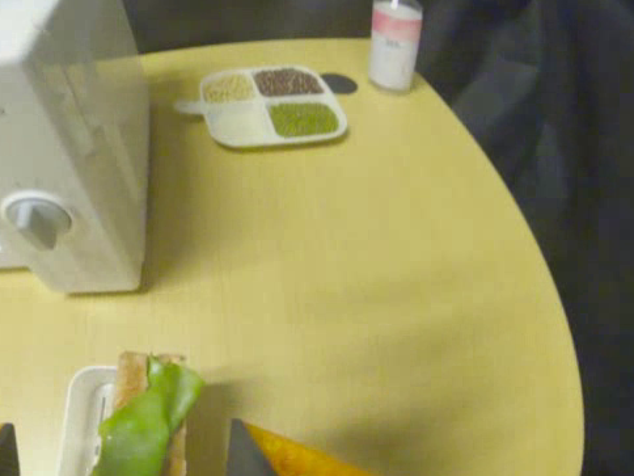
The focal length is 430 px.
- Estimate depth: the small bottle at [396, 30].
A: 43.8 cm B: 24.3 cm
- A
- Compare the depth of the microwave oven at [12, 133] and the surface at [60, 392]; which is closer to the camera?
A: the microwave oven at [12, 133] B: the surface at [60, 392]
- A
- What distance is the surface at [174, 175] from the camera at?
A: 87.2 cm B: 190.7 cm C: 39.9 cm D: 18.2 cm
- C
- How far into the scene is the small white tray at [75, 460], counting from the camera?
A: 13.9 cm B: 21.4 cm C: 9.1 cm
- B
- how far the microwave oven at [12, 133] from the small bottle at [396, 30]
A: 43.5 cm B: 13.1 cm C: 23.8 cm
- A
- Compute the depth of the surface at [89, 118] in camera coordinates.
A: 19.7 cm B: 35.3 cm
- A
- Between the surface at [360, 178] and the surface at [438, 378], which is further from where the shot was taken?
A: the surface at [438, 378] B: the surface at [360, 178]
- B
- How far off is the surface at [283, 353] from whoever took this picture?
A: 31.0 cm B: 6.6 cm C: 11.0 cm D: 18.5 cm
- A
